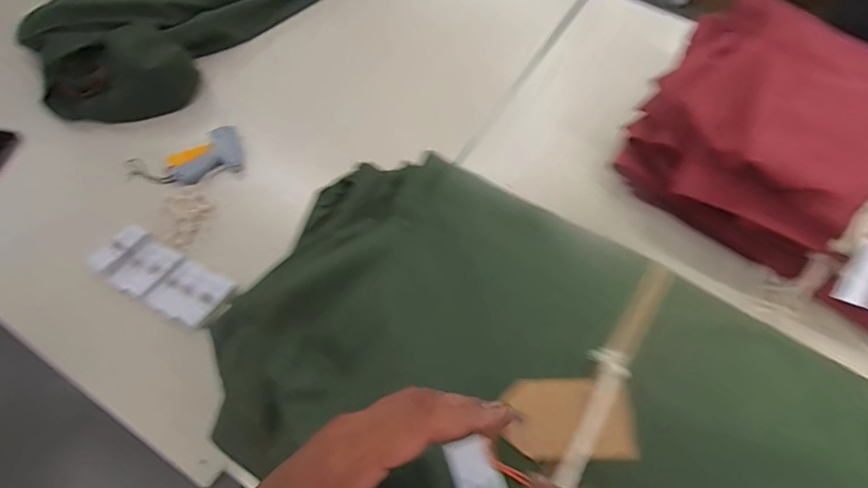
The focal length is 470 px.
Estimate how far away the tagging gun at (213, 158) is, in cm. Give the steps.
Edges: (168, 173), (244, 152)
Physical size ≈ 13.8 cm
Size in the image = √((244 − 168)² + (173 − 152)²) = 79 px
Distance from the camera = focal length × physical size / size in the image = 470 × 13.8 / 79 = 82.1 cm
